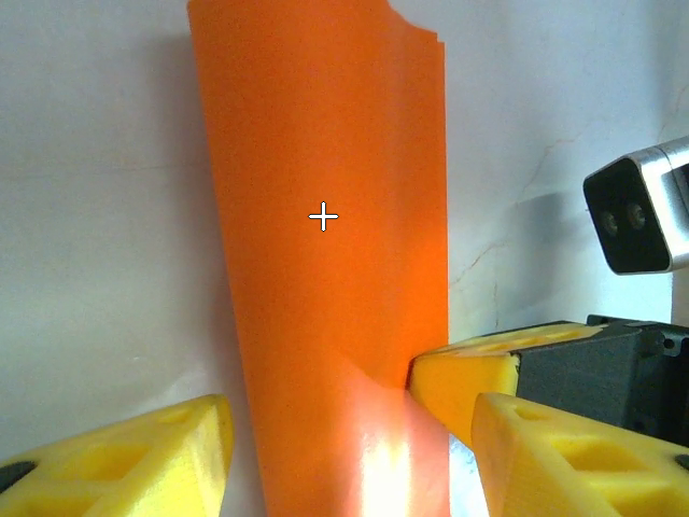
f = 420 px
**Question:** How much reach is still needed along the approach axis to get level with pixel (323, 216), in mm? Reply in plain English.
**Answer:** The axial distance from the jaws to pixel (323, 216) is 36 millimetres.

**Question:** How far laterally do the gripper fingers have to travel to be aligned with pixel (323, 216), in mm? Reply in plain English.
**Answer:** To line the gripper up with pixel (323, 216), it needs to move 7 millimetres left.

